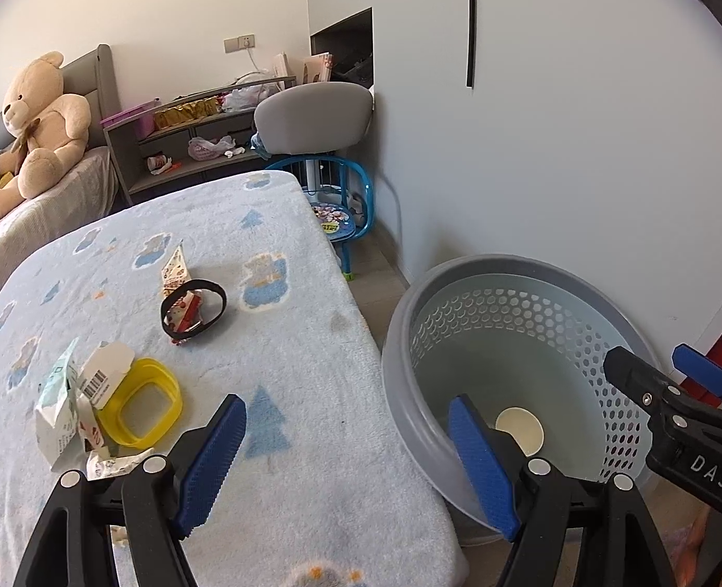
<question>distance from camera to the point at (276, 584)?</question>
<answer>11.5 cm</answer>
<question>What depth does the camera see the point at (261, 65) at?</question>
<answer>140.2 cm</answer>
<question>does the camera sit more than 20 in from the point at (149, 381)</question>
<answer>No</answer>
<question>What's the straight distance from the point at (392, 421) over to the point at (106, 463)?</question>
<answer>19.1 cm</answer>
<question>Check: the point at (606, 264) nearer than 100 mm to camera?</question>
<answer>No</answer>
